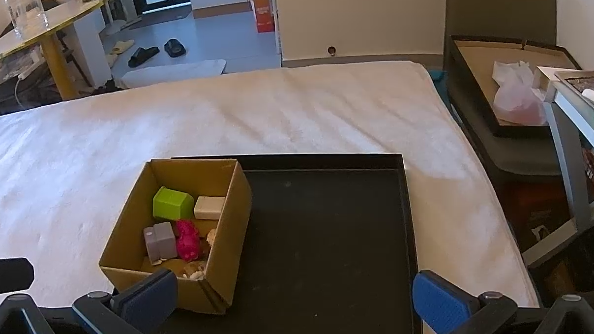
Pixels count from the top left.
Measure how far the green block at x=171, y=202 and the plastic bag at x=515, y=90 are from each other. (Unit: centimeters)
about 69.2 cm
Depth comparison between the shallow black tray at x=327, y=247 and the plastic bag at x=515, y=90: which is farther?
the plastic bag
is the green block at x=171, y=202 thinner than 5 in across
yes
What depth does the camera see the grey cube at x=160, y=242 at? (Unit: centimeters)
about 47.1 cm
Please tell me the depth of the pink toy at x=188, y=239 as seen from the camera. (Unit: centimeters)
about 48.4 cm
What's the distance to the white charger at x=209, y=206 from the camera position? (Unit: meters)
about 0.533 m
